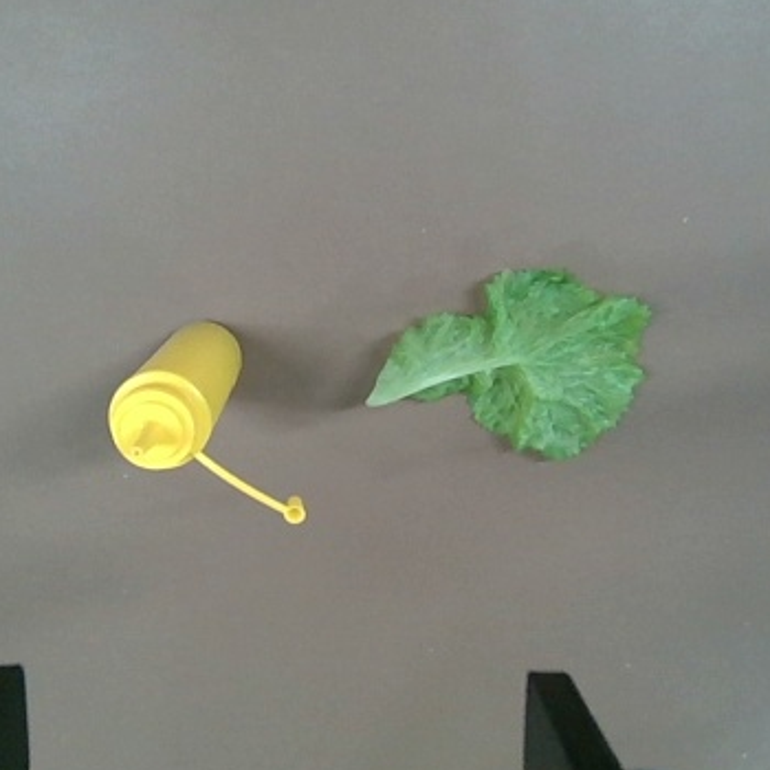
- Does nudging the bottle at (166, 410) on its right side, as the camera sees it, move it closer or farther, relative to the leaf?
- Farther
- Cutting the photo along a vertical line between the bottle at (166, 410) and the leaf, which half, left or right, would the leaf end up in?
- Right
